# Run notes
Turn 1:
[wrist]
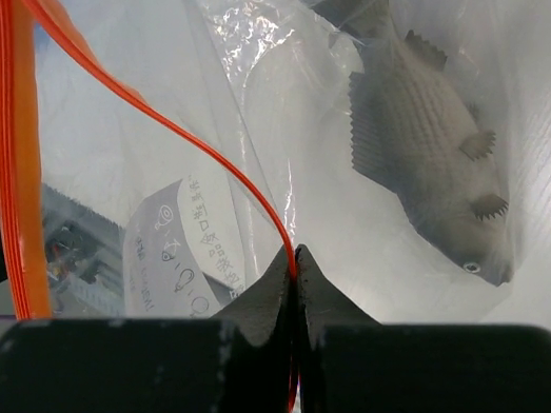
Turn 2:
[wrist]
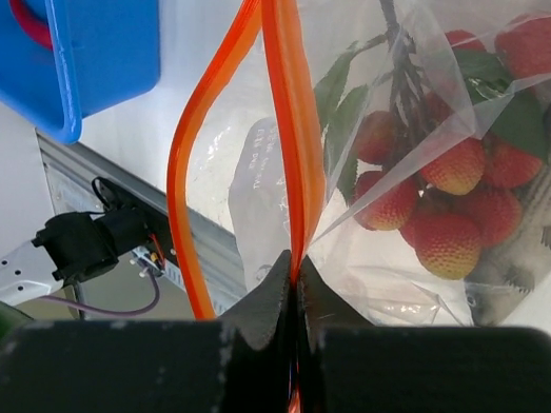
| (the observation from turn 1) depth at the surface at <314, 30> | 28 centimeters |
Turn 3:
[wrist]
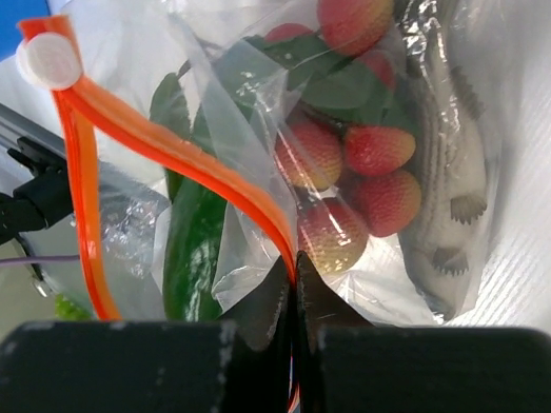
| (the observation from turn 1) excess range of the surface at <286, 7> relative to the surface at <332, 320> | 20 centimeters |
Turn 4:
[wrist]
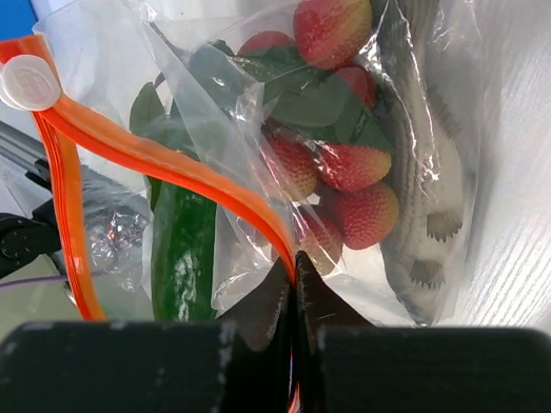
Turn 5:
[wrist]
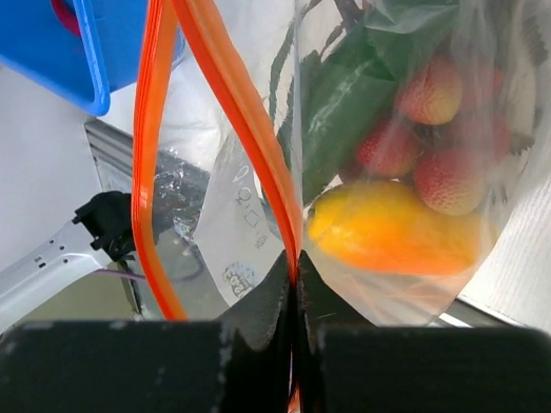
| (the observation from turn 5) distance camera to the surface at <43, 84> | 54 centimeters |
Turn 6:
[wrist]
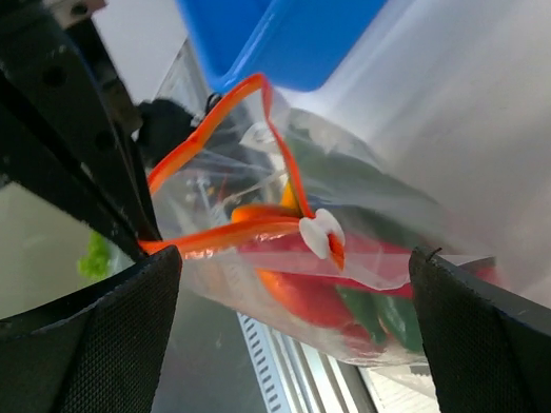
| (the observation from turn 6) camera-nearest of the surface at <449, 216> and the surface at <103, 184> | the surface at <103, 184> |
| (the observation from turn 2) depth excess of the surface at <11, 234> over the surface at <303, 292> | 71 centimeters |
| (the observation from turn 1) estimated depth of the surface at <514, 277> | 28 centimeters |
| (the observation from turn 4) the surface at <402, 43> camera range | 20 centimeters |
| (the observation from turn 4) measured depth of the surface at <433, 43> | 20 centimeters |
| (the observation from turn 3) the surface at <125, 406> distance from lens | 3 centimeters |
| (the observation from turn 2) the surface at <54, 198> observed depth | 84 centimeters |
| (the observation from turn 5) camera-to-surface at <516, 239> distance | 31 centimeters |
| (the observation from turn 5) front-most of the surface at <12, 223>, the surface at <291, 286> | the surface at <291, 286> |
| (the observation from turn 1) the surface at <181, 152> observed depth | 40 centimeters |
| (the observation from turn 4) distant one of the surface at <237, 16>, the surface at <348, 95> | the surface at <237, 16> |
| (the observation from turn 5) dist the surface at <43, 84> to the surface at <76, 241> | 21 centimeters |
